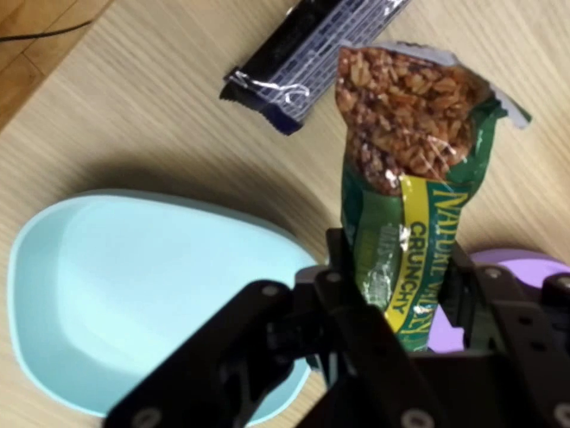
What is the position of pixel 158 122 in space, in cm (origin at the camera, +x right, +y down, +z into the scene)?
(-6.8, -4.9, 23.6)

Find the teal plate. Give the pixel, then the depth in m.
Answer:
(163, 279), 0.291 m

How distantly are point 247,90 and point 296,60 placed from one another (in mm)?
29

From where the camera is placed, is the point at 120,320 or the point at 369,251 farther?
the point at 120,320

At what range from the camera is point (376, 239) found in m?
0.133

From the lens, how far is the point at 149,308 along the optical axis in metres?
0.304

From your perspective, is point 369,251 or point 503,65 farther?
point 503,65

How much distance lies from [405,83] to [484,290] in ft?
0.198

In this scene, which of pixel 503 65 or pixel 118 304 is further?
pixel 118 304

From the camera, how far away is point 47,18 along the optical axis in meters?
0.884

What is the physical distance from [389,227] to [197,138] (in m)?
0.144

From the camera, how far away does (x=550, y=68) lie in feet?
0.718

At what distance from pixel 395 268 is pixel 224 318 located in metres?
0.058

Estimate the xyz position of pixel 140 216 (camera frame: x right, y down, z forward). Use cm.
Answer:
(-8.6, 0.2, 26.5)

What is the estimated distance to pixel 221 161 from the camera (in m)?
0.248

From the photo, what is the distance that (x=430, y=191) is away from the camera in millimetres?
124

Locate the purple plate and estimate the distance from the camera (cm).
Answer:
[525,263], 24.9 cm

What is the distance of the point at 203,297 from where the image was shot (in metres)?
0.299

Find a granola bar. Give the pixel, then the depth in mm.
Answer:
(413, 196), 125 mm

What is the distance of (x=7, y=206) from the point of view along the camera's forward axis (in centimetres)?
26.3
